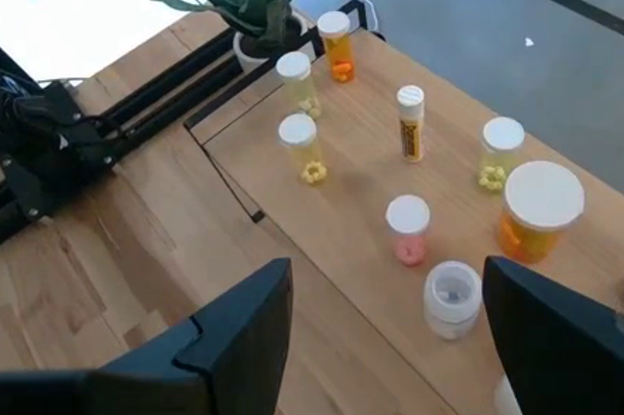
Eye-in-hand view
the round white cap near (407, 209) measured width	2.7 centimeters
